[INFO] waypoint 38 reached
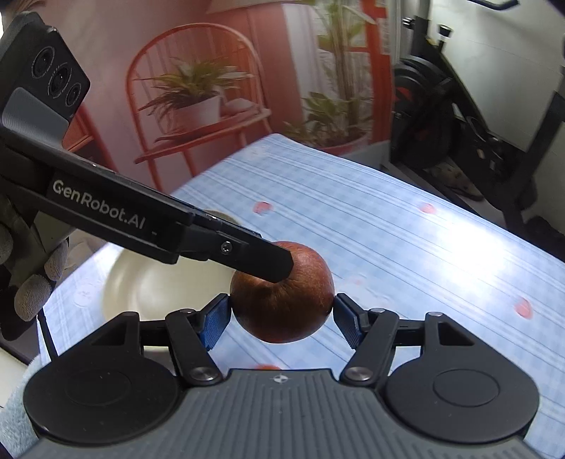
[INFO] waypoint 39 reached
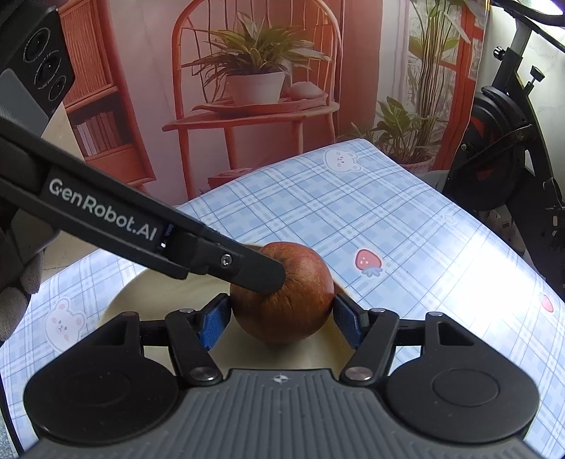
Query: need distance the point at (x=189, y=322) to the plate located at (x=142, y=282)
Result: 0.120 m
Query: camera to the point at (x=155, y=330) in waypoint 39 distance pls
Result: 0.080 m
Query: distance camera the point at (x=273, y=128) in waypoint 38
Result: 0.829 m
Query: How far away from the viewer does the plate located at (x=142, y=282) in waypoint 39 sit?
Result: 0.181 m
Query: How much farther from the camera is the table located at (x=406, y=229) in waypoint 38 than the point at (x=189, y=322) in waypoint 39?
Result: 0.199 m
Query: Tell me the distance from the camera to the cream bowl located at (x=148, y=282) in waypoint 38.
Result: 0.291 m
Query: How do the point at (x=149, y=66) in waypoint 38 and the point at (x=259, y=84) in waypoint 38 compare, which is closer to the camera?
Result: The point at (x=149, y=66) in waypoint 38
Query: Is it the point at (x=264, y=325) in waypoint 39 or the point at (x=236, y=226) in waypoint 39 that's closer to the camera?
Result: The point at (x=264, y=325) in waypoint 39
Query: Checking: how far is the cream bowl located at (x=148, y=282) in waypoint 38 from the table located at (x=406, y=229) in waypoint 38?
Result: 0.313 m
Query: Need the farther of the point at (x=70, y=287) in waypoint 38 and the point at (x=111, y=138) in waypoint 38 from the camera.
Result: The point at (x=111, y=138) in waypoint 38
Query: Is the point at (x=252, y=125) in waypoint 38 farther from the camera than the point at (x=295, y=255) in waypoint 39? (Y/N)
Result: Y
